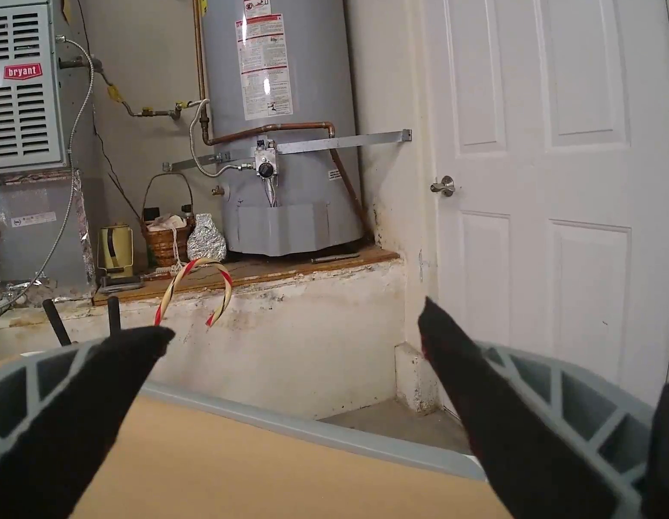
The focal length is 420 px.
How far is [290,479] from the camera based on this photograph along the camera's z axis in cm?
27.8

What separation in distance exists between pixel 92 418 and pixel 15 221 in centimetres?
156.7

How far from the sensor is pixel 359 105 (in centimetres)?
177.3

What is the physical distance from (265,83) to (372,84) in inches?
17.56

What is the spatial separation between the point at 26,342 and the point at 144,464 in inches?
46.06

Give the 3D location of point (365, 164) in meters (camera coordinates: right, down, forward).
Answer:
(0.141, -0.414, 1.818)

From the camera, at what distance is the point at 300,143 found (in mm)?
1498

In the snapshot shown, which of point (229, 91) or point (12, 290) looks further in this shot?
point (229, 91)

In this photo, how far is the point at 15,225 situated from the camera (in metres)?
1.252

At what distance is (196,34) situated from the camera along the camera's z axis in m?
1.584

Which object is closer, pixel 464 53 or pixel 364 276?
pixel 464 53

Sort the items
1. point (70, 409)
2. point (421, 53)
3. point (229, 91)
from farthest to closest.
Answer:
point (229, 91), point (421, 53), point (70, 409)

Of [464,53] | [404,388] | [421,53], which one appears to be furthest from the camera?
[404,388]

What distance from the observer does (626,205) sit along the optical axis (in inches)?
33.35

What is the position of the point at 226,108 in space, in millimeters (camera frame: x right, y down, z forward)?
(-419, -592, 1552)

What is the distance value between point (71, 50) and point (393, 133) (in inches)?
45.53

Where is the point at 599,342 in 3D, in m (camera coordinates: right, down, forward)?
(0.621, 0.198, 0.966)

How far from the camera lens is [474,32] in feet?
3.773

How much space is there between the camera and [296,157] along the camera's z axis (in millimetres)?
1533

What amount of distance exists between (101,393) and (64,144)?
4.512ft

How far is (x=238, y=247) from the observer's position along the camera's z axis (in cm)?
165.4

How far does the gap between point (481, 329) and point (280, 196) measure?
2.737 ft

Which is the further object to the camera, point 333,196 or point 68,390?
point 333,196
